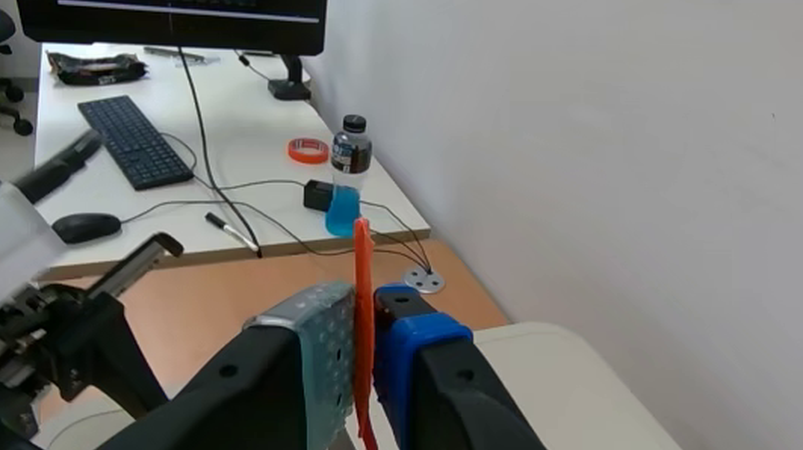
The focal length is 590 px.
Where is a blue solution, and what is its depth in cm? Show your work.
Pixel: (344, 212)
Endpoints: (337, 234), (351, 188)
Span in the image = sqrt((351 - 337)**2 + (234 - 188)**2) = 48 px
True span ~ 9.1 cm
Distance = focal length * true span / span in the image = 590 * 9.1 / 48 = 111.9 cm
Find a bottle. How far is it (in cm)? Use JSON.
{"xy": [350, 145], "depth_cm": 100.7}
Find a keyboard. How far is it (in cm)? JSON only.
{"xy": [148, 163], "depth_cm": 116.4}
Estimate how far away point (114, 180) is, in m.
1.124
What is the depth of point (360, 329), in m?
0.124
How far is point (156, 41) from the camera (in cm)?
124.6
